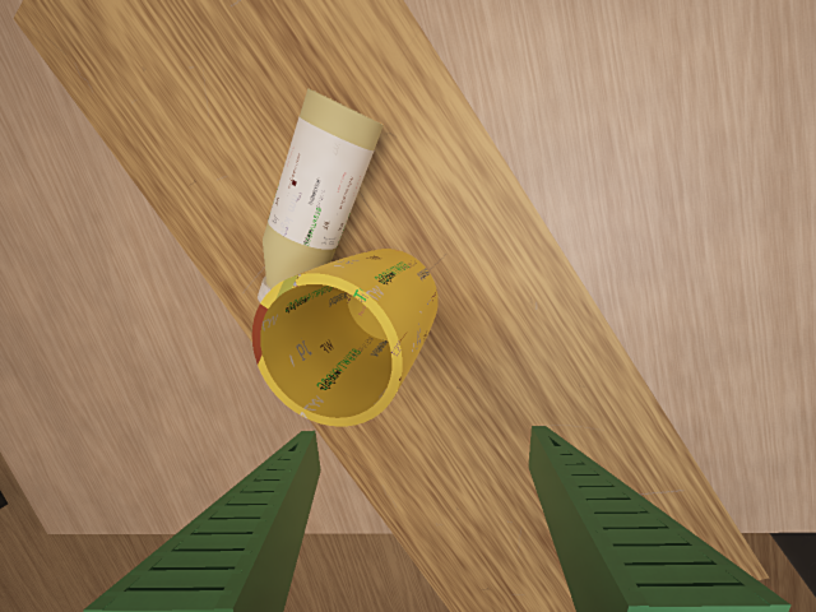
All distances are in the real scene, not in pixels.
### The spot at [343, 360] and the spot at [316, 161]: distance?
12 centimeters

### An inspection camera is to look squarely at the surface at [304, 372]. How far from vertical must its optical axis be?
89 deg

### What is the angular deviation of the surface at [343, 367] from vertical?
2 deg

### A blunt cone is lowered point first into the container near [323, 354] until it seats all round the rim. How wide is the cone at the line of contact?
7 centimeters

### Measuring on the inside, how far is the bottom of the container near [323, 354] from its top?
9 centimeters

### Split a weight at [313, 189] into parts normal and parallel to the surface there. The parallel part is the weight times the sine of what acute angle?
18 deg

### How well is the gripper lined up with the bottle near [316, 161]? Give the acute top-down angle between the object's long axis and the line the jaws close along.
63 deg

